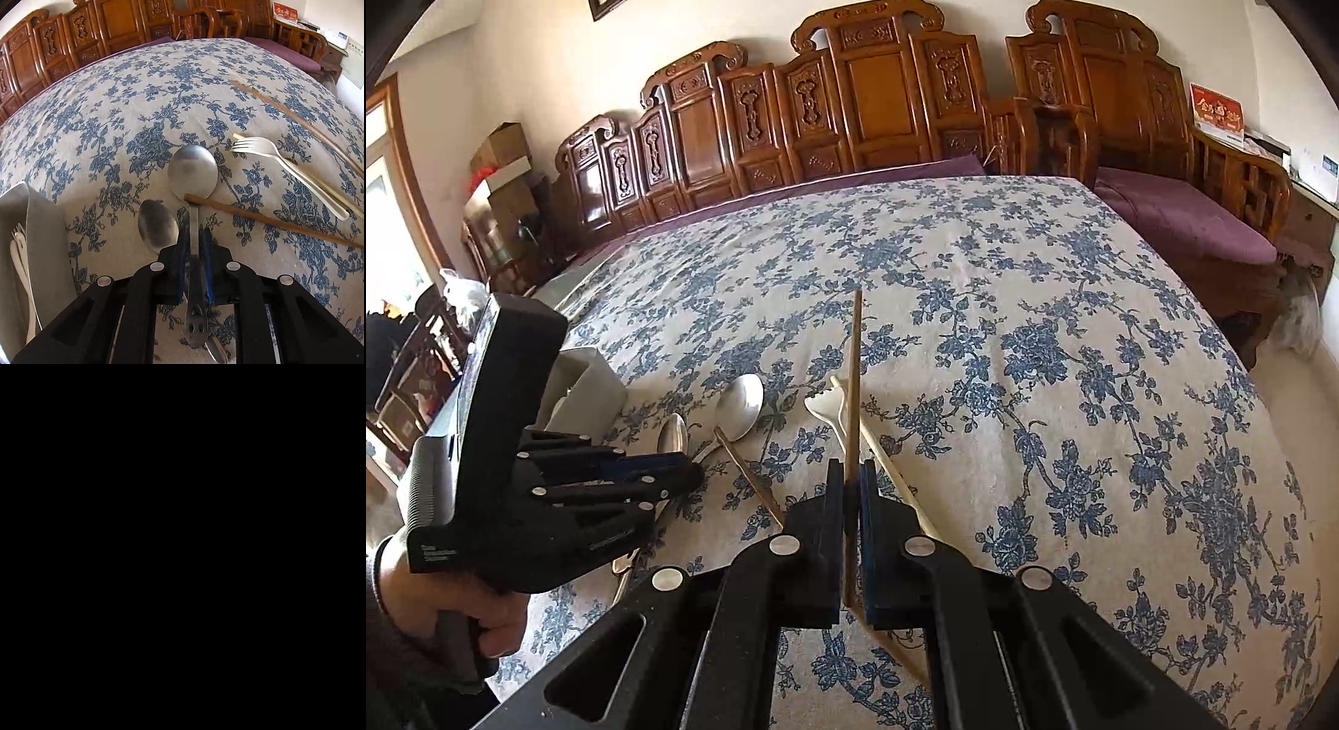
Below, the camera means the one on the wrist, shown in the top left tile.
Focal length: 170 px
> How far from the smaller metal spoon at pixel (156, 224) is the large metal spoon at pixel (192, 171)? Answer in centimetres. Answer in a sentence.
Going straight from the large metal spoon at pixel (192, 171) to the smaller metal spoon at pixel (156, 224) covers 5.3 cm.
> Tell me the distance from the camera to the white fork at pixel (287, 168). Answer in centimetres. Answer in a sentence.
Measured from the camera, the white fork at pixel (287, 168) is 13.7 cm away.
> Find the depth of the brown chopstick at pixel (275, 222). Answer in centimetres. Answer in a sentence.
The camera's distance to the brown chopstick at pixel (275, 222) comes out to 12.5 cm.
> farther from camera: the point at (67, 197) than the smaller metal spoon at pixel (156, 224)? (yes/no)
yes
